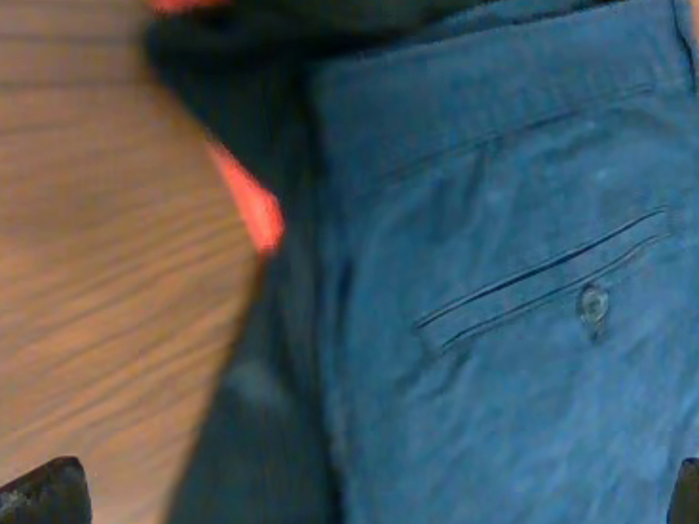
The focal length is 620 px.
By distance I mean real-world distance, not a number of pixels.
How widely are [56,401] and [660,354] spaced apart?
9.76 inches

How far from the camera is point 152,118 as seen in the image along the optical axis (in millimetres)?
227

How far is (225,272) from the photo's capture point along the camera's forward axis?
23.2 centimetres

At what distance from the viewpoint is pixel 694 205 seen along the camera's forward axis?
0.280 metres

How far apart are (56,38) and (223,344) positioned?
0.393 ft

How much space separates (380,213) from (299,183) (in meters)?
0.031

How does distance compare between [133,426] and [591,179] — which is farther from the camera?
[591,179]

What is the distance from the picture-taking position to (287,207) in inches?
8.79

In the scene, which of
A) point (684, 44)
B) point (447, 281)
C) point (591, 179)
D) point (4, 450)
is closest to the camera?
point (4, 450)

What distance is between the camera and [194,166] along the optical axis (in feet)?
0.760

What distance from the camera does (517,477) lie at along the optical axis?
0.798ft

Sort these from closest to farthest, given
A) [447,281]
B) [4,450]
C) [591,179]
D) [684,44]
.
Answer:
1. [4,450]
2. [447,281]
3. [591,179]
4. [684,44]

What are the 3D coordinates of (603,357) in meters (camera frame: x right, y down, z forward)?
(0.108, 0.041, 0.256)

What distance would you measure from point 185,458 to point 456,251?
123 millimetres

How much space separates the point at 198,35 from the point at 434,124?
0.296ft

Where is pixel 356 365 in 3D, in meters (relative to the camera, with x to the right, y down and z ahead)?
(0.003, 0.038, 0.224)

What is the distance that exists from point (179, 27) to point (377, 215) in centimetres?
9.8

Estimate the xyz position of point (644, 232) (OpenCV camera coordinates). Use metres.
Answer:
(0.130, -0.013, 0.266)

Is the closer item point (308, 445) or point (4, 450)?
point (4, 450)

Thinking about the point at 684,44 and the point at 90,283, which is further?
the point at 684,44

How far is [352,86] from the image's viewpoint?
218 millimetres

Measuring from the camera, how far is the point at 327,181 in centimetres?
21.7

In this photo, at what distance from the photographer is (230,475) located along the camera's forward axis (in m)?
0.220
